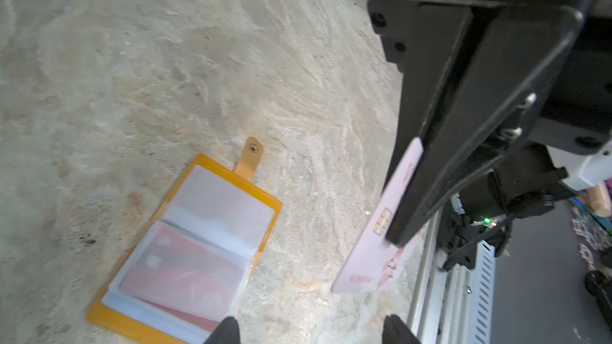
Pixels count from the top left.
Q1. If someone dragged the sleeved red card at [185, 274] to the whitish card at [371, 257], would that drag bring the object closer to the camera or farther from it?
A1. closer

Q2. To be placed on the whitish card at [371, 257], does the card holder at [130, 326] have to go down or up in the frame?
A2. up

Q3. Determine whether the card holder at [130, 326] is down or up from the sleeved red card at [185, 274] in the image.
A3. down

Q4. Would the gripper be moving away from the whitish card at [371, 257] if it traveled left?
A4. yes

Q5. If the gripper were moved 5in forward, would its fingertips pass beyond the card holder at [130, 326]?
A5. yes

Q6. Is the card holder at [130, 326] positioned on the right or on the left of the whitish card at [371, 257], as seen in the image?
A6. left

